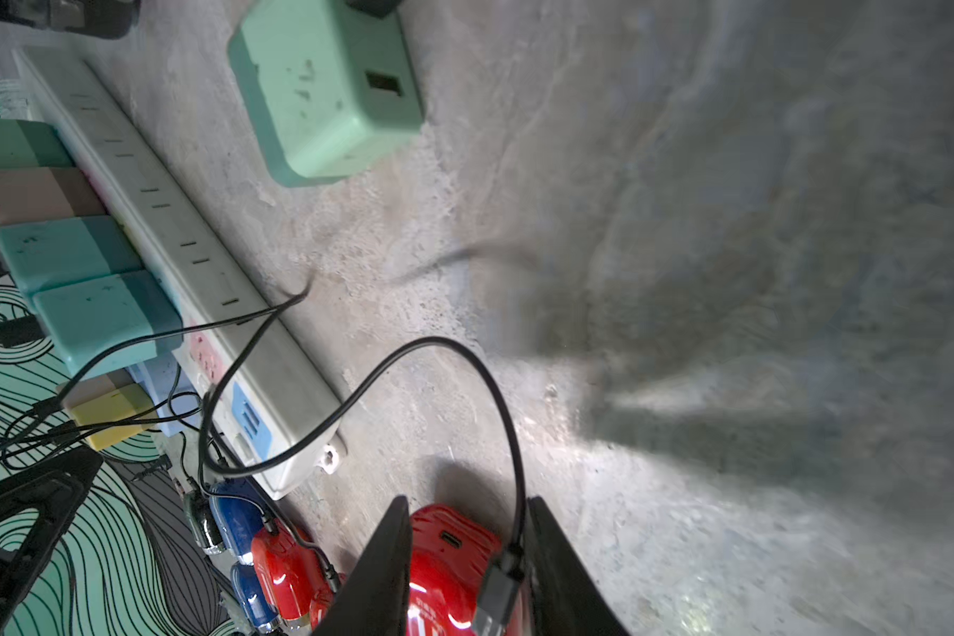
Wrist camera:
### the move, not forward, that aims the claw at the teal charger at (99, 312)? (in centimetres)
17.7 to the left, 1.1 up

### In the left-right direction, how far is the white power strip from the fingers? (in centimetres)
8.7 to the left

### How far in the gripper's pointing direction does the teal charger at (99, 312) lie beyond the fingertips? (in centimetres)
9.1

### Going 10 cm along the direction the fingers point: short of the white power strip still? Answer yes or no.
no

